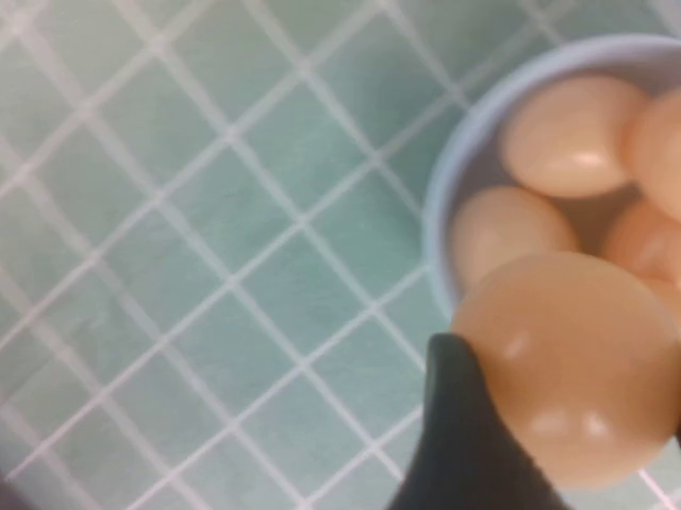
**The egg at column 579, row 368 is how far from the camera? Answer in centimeters. Just the number.**
11.3

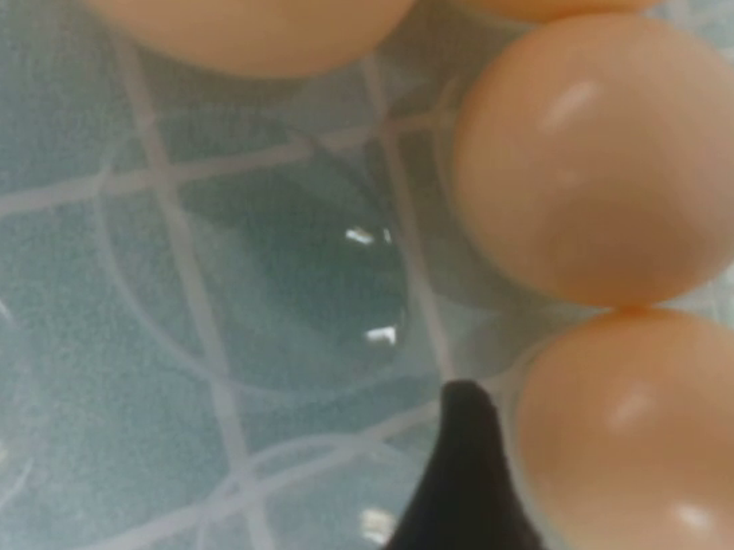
**The egg at column 655, row 452 is how far from the camera? Answer in centimeters. Just the number.**
11.9

